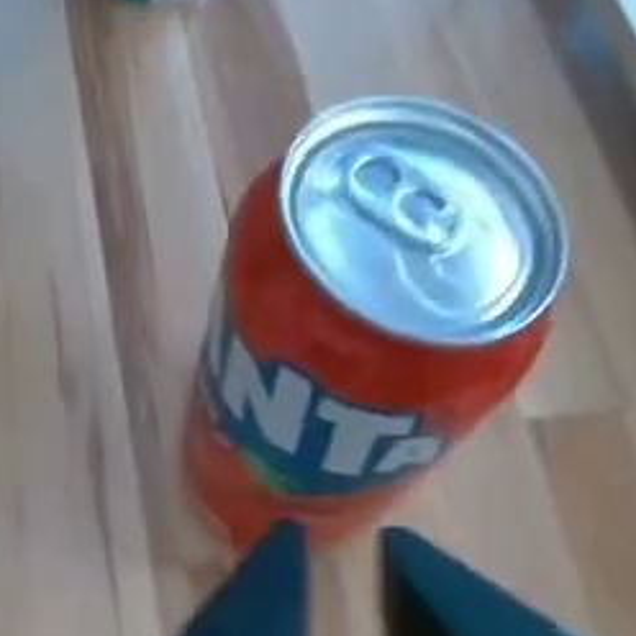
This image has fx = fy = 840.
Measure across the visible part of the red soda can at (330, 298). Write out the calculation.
True size: about 6.0 cm
Edge pixels: (239, 207), (464, 432)
Size in the image = sqrt((464 - 239)^2 + (432 - 207)^2) = 318 px
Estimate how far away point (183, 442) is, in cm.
24.3
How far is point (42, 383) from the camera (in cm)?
25.1
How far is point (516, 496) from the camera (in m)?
0.270
